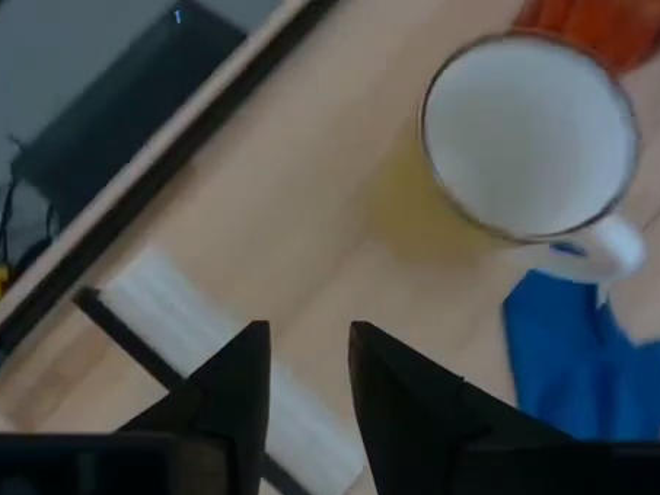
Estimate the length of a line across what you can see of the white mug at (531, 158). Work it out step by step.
Physical size ≈ 8.3 cm
Edges: (432, 165), (637, 152)
Size in pixels = √((637 - 432)² + (165 - 152)²) = 205 px
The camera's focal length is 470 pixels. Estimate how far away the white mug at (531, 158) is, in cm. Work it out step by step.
Depth = focal length × physical size / size in pixels = 470 × 8.3 / 205 = 19.0 cm
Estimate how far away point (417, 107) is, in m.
0.319
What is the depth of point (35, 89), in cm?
137.2
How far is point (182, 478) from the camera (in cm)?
4.0
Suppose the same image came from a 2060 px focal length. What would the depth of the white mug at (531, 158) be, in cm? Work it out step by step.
Depth = focal length × physical size / size in pixels = 2060 × 8.3 / 205 = 83.4 cm
